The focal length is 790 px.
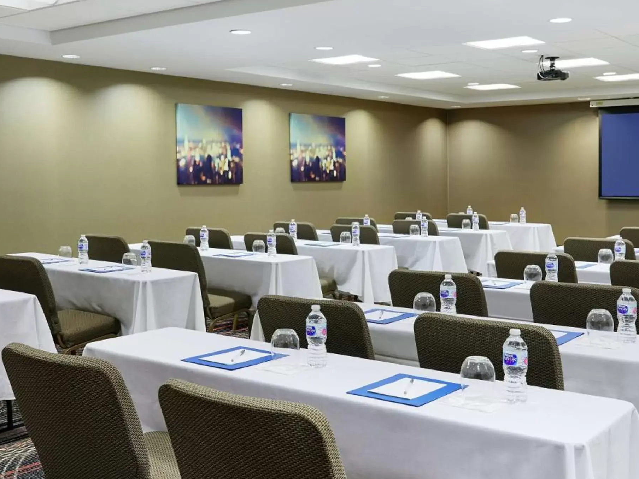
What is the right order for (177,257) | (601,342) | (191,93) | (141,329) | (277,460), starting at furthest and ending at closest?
1. (191,93)
2. (177,257)
3. (141,329)
4. (601,342)
5. (277,460)

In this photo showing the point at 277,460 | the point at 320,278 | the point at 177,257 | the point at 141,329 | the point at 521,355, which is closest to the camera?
the point at 277,460

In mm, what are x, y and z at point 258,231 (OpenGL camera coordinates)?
(-962, 125, -12689)

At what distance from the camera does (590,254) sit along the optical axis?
6699mm

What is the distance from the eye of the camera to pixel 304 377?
2.78 m

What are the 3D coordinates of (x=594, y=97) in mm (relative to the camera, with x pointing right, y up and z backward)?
(5076, 2621, -14492)

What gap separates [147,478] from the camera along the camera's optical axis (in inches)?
92.2

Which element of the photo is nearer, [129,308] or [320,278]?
[129,308]

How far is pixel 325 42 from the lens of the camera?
878 cm

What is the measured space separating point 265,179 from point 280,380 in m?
10.0

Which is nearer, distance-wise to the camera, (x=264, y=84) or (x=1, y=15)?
(x=1, y=15)

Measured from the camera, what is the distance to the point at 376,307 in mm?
4300

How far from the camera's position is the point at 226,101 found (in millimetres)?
12030

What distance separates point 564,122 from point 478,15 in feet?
29.4

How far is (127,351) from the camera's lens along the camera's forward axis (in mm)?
3242

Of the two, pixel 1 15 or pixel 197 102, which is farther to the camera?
pixel 197 102

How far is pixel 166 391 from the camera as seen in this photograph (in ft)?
6.87

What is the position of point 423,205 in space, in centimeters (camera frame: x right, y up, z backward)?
(215, 69, -1626)

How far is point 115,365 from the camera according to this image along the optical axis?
10.6ft

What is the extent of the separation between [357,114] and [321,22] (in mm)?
6958

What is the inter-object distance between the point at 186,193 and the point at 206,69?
185 cm

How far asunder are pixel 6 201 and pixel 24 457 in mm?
5590

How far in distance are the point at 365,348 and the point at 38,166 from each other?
738 centimetres
